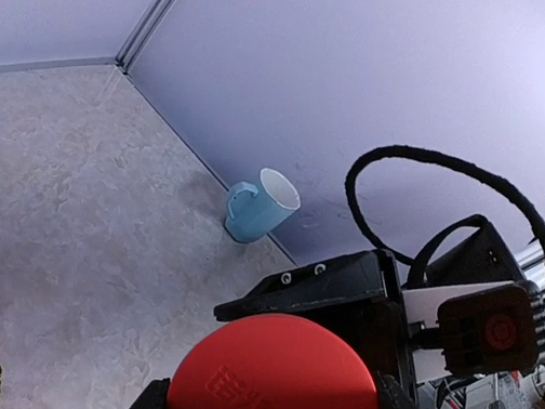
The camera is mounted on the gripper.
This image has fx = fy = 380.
Say whether point [18, 365] sits closer to the lens than point [288, 148] does. Return a boolean.
=> true
depth of point [121, 66]
Roughly is fine. Reply in plain English.
=> Approximately 31 in.
How far away does point [184, 382] sit from the point where this was shot? Roughly is fine. Reply in plain English.
=> 3 in.
